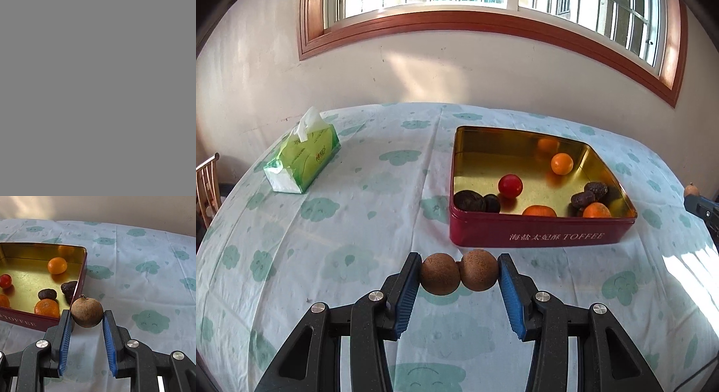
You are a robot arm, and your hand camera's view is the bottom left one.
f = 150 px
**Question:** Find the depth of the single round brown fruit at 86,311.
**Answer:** 11 cm

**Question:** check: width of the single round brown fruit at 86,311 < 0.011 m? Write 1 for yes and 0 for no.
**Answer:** 0

